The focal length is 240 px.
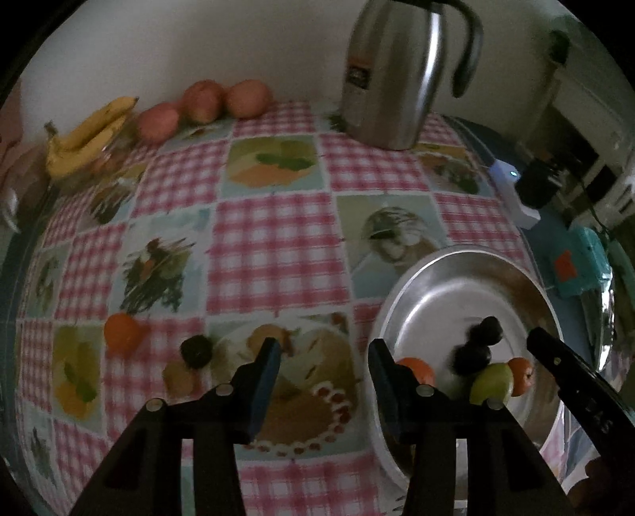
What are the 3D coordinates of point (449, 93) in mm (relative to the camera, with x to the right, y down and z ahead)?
(262, -378, 338)

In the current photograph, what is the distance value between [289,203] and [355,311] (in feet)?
0.426

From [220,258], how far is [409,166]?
257 mm

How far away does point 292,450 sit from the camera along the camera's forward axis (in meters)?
0.152

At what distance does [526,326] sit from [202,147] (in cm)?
47.3

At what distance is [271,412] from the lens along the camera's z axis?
16.4 cm

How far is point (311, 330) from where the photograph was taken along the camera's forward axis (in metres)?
0.193

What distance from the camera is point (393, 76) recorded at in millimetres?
203

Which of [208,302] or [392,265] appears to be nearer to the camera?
[208,302]

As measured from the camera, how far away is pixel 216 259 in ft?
0.698

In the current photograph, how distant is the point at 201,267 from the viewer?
20.9 cm

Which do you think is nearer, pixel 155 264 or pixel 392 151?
pixel 155 264

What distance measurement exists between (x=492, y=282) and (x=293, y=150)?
282mm

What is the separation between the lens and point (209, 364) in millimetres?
175

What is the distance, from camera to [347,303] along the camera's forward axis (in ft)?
0.670

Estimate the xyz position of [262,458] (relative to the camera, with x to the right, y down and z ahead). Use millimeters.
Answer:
(-46, 139, 147)

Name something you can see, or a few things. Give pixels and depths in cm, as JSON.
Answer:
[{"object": "bowl", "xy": [456, 254], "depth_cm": 19.2}, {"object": "steel thermos jug", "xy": [392, 79], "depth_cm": 20.6}, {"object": "small orange fruit", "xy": [122, 332], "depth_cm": 15.2}, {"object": "dark plum", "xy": [197, 351], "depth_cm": 16.1}]

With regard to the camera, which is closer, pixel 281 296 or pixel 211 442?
pixel 211 442
